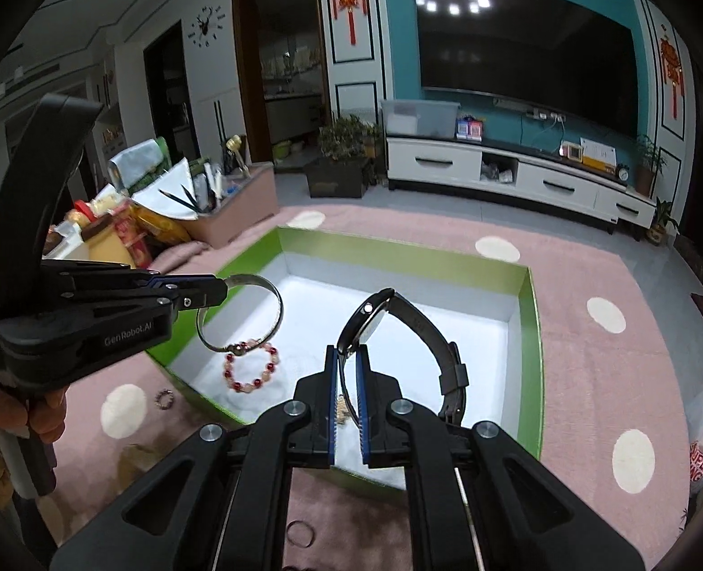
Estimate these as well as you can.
Using depth, how far is the spot at pixel x=128, y=308 from the spot at pixel x=446, y=254? A rough figure will do.
241mm.
The spot at pixel x=550, y=193 is less than 900mm from camera, true?
No.
Which of the spot at pixel x=192, y=245 and the spot at pixel x=128, y=308 is the camera farther from?
The spot at pixel x=192, y=245.
I'm checking: the spot at pixel x=279, y=81 further than 2200mm from the camera?
Yes.
Report the depth value at the spot at pixel x=446, y=254. A rough figure will do.
244mm.
Camera-to-spot at pixel x=225, y=256 range? A rough figure will do.
411mm.
Estimate the distance between the camera and the spot at pixel x=162, y=399. A rough figure will do.
209mm.
